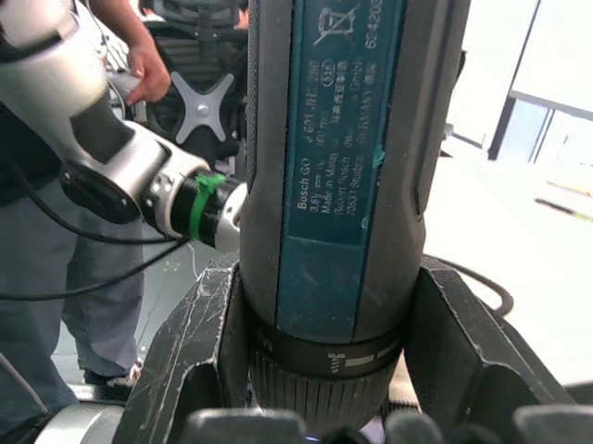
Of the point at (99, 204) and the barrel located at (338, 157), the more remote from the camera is the point at (99, 204).
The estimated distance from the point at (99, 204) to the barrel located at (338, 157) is 0.263 metres.
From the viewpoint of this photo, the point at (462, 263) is 0.364 metres away.
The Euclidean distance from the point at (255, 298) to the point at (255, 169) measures 0.026 metres.
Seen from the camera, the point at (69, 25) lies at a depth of 0.222 metres.
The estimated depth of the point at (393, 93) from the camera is 0.057 metres.
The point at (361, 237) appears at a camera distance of 0.062 metres.
